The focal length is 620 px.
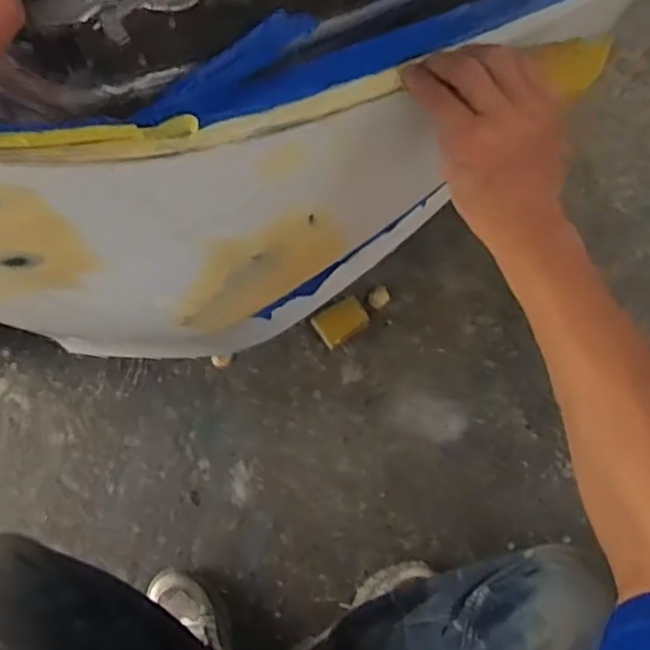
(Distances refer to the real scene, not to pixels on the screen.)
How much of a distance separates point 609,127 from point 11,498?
113.8 cm

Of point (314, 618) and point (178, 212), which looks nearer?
point (178, 212)

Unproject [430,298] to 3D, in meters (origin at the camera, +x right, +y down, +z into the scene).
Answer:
(0.169, -0.043, 0.996)

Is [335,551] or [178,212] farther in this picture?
[335,551]

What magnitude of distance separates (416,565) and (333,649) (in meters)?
0.19

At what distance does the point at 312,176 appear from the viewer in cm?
44.6

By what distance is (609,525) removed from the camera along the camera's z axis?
1.183 feet

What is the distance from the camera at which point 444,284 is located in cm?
99.2

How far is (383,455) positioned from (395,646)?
1.057 feet

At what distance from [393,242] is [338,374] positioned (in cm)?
27.3

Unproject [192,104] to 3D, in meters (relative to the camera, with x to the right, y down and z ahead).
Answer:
(-0.075, -0.126, 0.357)

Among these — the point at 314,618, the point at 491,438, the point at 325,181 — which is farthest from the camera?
the point at 491,438

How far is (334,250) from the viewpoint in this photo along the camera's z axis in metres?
0.53

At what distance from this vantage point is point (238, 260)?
467mm

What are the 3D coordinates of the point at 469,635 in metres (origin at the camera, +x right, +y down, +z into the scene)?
(0.127, 0.274, 0.551)

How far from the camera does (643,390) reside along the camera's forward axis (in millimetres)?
348

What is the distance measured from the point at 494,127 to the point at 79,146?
0.24m

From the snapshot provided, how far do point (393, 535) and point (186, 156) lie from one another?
701 millimetres

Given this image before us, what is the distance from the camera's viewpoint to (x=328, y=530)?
0.91m

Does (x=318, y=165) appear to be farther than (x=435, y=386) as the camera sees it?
No

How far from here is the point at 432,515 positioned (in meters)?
0.93

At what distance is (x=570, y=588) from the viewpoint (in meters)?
0.50

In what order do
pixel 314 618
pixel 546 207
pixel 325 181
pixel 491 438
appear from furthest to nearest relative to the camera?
1. pixel 491 438
2. pixel 314 618
3. pixel 325 181
4. pixel 546 207
